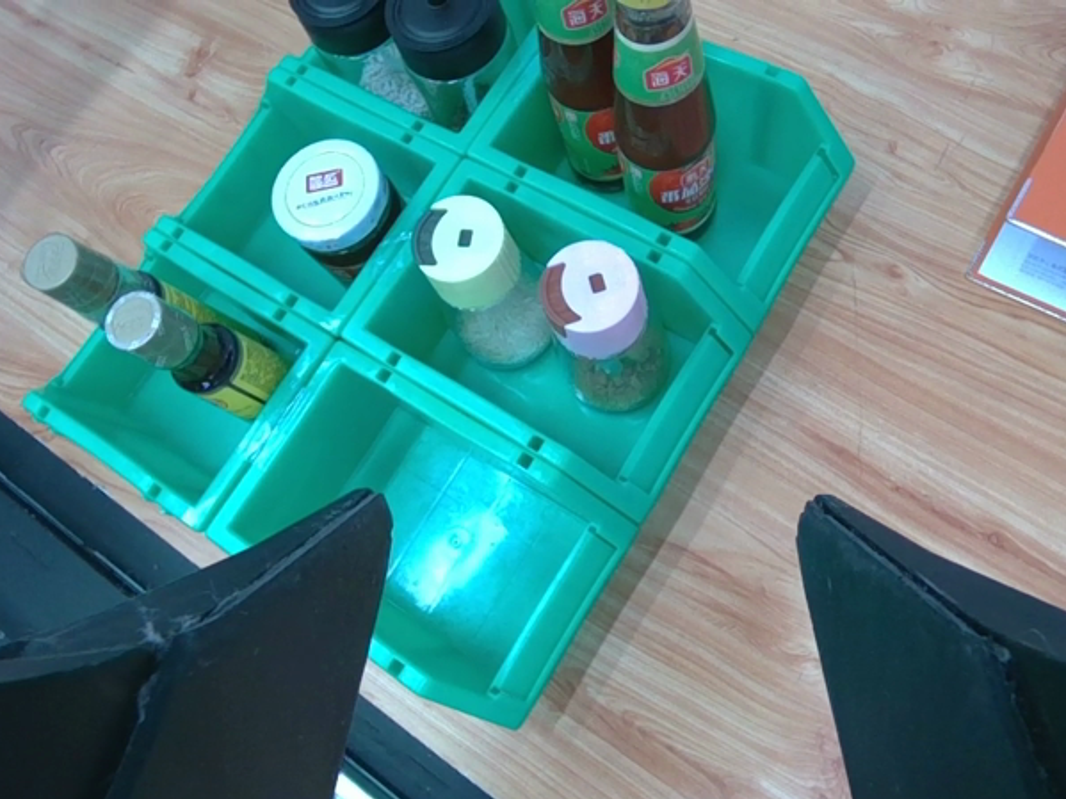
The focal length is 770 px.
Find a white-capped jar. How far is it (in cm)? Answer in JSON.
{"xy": [337, 203], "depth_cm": 39.9}
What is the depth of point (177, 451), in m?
0.478
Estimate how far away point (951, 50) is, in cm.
48.0
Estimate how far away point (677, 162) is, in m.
0.388
